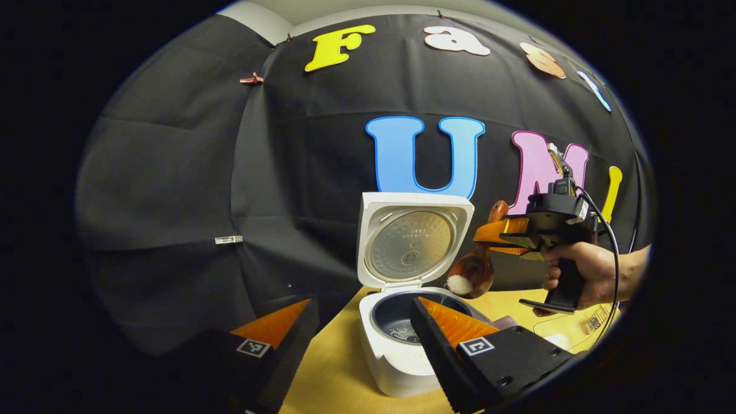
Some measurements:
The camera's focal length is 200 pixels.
Prompt: Checking: how far is the surface at (458, 222) from the surface at (237, 138)?
Response: roughly 75.6 centimeters

Prompt: Estimate depth: the surface at (237, 138).
Response: roughly 54.9 centimeters

Prompt: How far apart, point to point, are the surface at (423, 94) and the surface at (434, 238)?
Response: roughly 44.9 centimeters

